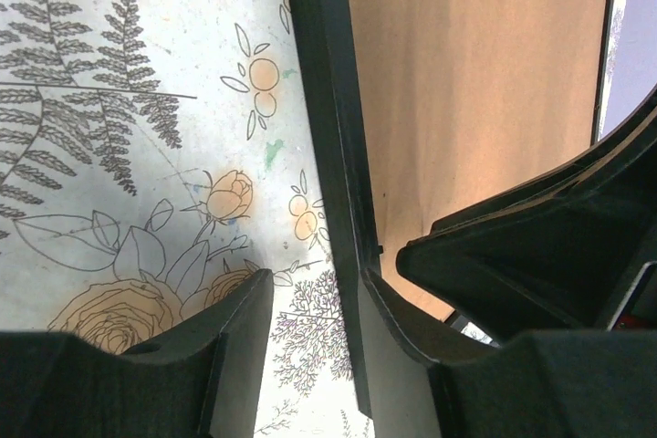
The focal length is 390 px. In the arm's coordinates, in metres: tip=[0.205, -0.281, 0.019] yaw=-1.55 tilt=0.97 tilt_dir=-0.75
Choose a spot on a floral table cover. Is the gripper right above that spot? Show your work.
Floral table cover: at (126, 180)
Spot straight below the gripper: (287, 262)
Offset right in the picture ~ -0.059 m
Offset up in the picture ~ 0.039 m
Picture right, in the arm's axes = (cos(yaw), sin(yaw)) = (cos(-1.55), sin(-1.55)) = (0.021, -1.000)
Picture up, in the arm's axes = (-sin(yaw), cos(yaw)) = (1.000, 0.021)
Move = offset right * picture right + offset up * picture up = -0.059 * (0.021, -1.000) + 0.039 * (1.000, 0.021) = (0.038, 0.060) m
New position = tip + move = (0.205, -0.281) + (0.038, 0.060) = (0.243, -0.221) m
Length of the move = sqrt(0.038**2 + 0.060**2) = 0.071 m
Lined up (within 0.02 m)? 0.071 >= 0.02, so no
